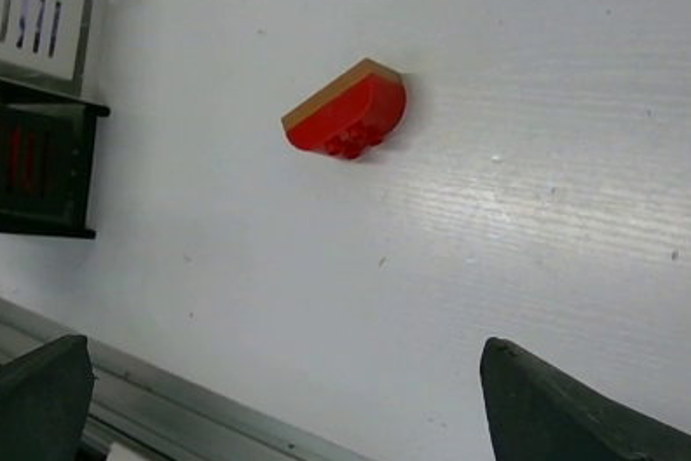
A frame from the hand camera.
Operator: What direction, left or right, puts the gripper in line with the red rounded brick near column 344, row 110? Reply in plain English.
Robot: The lateral correction needed for the red rounded brick near column 344, row 110 is to the right.
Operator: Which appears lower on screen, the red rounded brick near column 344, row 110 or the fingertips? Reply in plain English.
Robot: In the picture, the fingertips appear lower than the red rounded brick near column 344, row 110.
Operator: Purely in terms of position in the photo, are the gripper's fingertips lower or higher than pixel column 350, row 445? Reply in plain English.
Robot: In the photo, the gripper's fingertips appear higher than pixel column 350, row 445.
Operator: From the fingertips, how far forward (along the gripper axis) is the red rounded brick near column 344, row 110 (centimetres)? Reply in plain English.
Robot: Projected onto the approach axis, the distance from the fingertips to the red rounded brick near column 344, row 110 comes to 21.0 cm.
